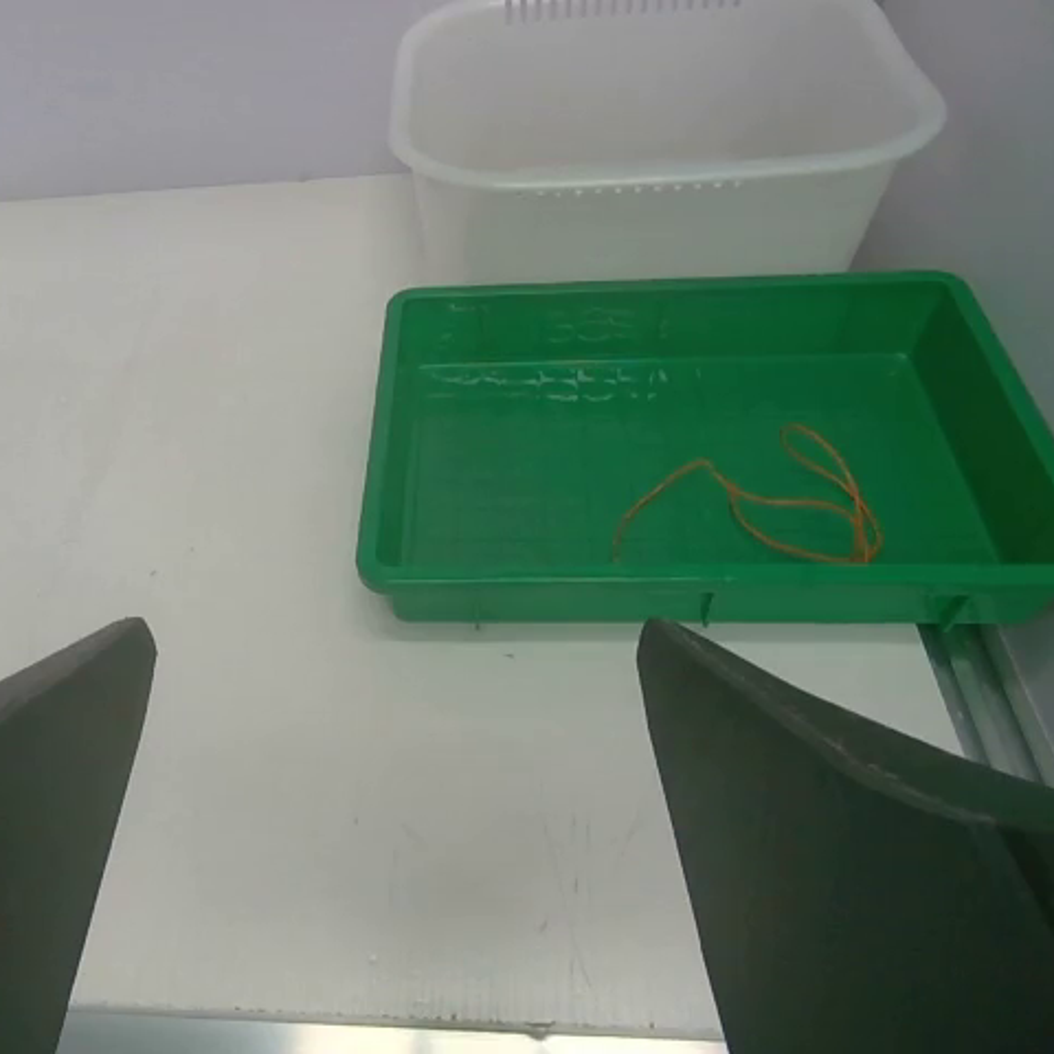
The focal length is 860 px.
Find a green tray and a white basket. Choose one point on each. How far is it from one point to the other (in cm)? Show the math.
Green tray: at (536, 405), depth ≈ 62.0 cm
White basket: at (580, 137), depth ≈ 78.2 cm
Gap across the image ≈ 27.4 cm
Depth gap = 78.2 - 62.0 = 16.2 cm
Total distance = √(gap across the image² + depth gap²) = √(27.4² + 16.2²) = 31.8 cm
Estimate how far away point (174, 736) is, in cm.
47.7
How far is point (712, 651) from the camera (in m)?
0.120
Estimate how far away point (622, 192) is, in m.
0.523
